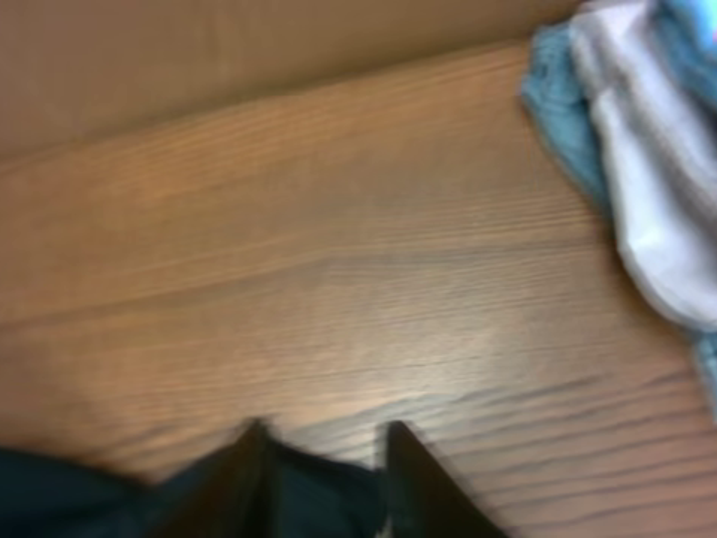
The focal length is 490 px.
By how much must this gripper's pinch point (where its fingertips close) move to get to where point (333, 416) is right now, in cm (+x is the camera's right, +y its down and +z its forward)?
(-0.9, 5.7, 20.6)

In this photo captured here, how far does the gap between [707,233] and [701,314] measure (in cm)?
4.0

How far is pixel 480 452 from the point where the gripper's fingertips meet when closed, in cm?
21.4

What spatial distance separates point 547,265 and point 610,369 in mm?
71

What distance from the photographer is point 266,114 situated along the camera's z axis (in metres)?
0.394

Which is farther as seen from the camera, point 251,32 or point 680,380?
point 251,32

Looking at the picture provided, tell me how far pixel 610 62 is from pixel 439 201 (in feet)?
0.414

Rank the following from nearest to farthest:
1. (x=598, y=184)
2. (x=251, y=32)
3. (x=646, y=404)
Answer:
1. (x=646, y=404)
2. (x=598, y=184)
3. (x=251, y=32)

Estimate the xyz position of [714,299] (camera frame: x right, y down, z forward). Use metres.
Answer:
(0.171, 0.015, 0.243)

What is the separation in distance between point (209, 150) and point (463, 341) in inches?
9.80

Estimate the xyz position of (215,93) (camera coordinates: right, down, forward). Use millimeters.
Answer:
(-119, -147, 396)

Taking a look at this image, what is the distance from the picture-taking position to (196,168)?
0.384 meters

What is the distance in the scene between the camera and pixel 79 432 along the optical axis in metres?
0.319

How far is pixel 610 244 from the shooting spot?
31.4cm

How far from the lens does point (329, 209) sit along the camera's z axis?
0.353 m

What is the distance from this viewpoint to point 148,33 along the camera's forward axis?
330 mm

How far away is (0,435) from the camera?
1.072 feet

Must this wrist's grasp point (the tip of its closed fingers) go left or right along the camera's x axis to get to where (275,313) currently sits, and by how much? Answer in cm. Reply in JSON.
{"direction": "left", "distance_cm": 5.1}

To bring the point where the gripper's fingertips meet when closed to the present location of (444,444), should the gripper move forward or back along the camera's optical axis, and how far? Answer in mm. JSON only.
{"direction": "forward", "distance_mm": 192}

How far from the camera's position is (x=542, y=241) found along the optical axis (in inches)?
12.64

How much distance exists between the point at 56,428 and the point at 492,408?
0.960 feet

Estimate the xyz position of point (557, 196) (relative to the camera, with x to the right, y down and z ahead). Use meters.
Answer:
(0.132, -0.048, 0.330)

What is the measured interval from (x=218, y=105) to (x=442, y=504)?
403 mm

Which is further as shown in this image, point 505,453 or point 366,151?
point 366,151

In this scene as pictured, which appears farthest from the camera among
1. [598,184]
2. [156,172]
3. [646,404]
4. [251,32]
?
[156,172]

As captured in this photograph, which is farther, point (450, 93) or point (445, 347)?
point (450, 93)

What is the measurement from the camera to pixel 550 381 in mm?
290
